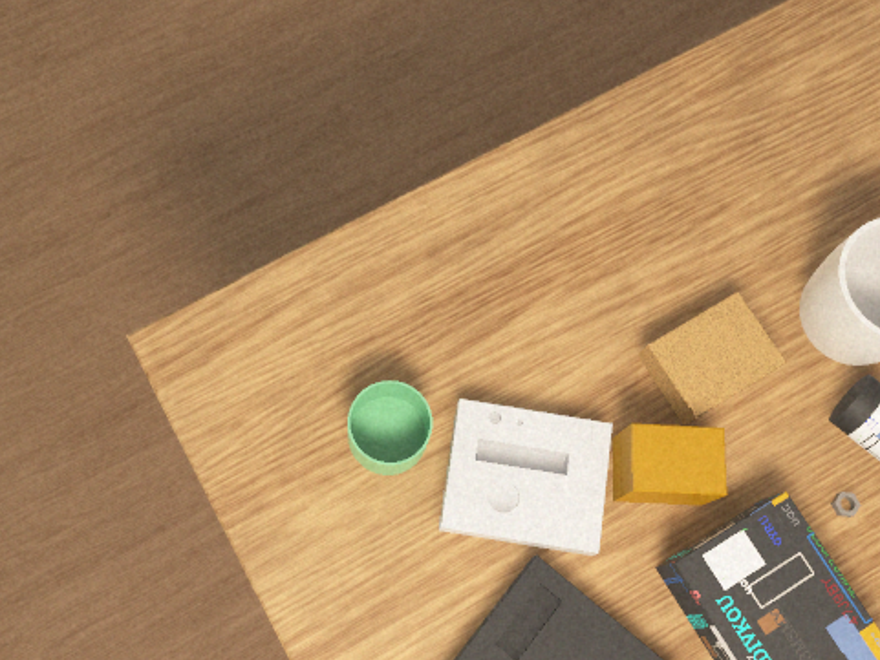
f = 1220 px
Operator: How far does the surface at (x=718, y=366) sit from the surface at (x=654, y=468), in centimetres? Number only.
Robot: 10
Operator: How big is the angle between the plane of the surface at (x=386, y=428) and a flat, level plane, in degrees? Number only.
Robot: 0
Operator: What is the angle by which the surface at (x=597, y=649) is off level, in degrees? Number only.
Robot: 0
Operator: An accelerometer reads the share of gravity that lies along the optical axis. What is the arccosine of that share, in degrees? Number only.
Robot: 15
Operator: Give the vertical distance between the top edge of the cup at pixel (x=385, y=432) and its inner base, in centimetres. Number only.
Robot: 5
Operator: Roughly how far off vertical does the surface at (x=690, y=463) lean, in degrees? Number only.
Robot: 90
